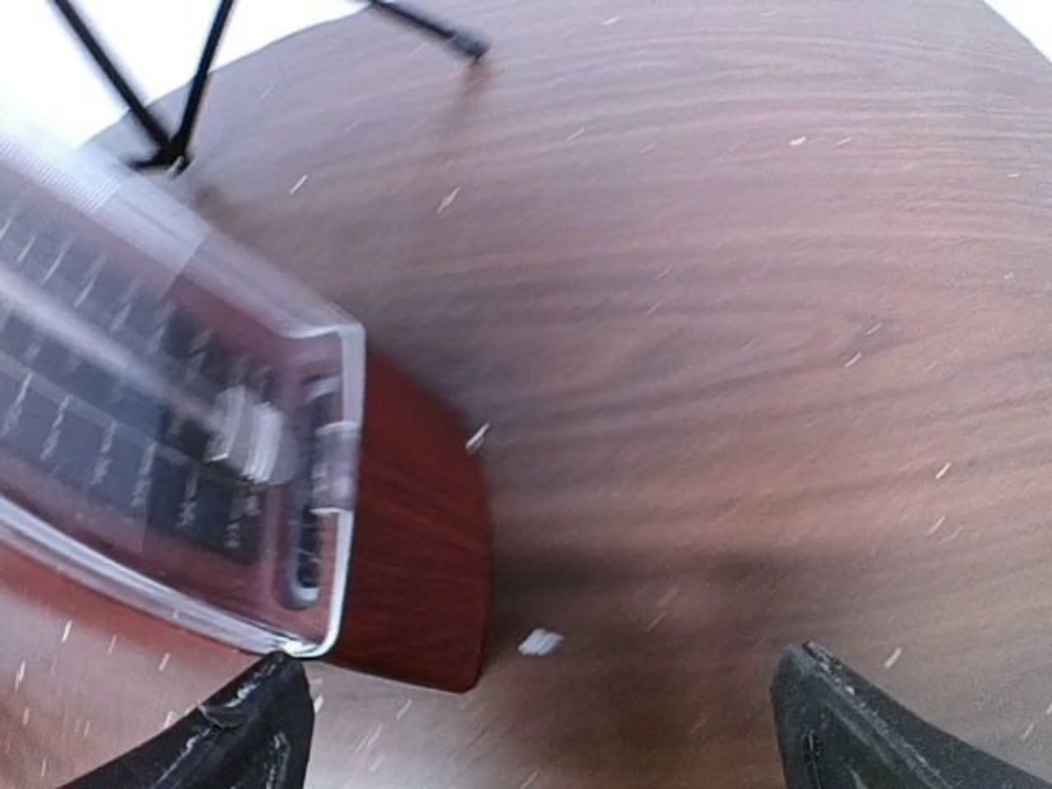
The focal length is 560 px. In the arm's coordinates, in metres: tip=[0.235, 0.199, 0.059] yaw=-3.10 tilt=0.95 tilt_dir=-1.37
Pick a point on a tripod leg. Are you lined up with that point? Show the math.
Tripod leg: pixel (466, 41)
Where the gripper would land, going straight down: (585, 686)
Error right in the picture ≈ -0.047 m
Error up in the picture ≈ 0.337 m
Picture right, in the arm's axes = (cos(yaw), sin(yaw)) = (cos(-3.10), sin(-3.10)) = (-0.999, -0.042)
Picture up, in the arm's axes = (-sin(yaw), cos(yaw)) = (0.042, -0.999)
Move = error right × picture right + error up × picture up = -0.047 × (-0.999, -0.042) + 0.337 × (0.042, -0.999) = (0.061, -0.335) m
Target = tip + move = (0.235, 0.199) + (0.061, -0.335) = (0.296, -0.136) m
Length of the move = √(0.061² + (-0.335)²) = 0.341 m
Lined up (within 0.02 m)? 0.341 ≥ 0.02, so no
